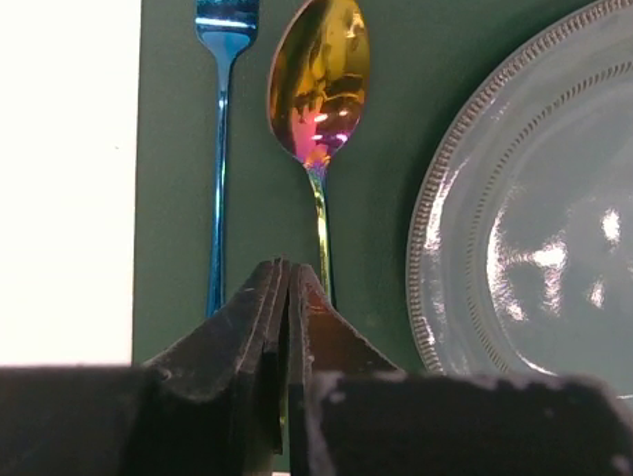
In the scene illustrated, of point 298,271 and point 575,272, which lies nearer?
point 298,271

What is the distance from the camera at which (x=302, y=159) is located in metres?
0.211

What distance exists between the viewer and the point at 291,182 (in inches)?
9.00

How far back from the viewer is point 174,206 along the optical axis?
229 mm

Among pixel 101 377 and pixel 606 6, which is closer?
pixel 101 377

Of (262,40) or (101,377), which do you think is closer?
(101,377)

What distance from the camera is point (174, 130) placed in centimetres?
21.9

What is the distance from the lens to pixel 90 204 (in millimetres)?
226

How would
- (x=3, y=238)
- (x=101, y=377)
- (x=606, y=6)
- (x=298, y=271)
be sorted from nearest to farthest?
(x=101, y=377) < (x=298, y=271) < (x=606, y=6) < (x=3, y=238)

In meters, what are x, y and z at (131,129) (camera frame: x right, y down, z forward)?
(-0.076, -0.045, 0.217)

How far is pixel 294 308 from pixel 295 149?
11.3cm

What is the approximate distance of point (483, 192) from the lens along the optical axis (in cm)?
22.4

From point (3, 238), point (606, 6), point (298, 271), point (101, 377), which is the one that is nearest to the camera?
point (101, 377)

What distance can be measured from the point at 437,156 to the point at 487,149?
0.023 m

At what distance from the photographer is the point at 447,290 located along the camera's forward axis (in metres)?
0.235

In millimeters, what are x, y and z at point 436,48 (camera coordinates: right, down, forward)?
(49, -77, 215)

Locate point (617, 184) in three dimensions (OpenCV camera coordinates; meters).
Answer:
(0.131, -0.024, 0.235)

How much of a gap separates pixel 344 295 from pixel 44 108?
149mm

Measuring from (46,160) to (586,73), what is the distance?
22.2cm

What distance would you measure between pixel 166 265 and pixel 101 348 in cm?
5.2

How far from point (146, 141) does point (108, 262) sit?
2.24 inches

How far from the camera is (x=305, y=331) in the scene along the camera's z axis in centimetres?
9.3

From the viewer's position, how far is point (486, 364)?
0.250 metres
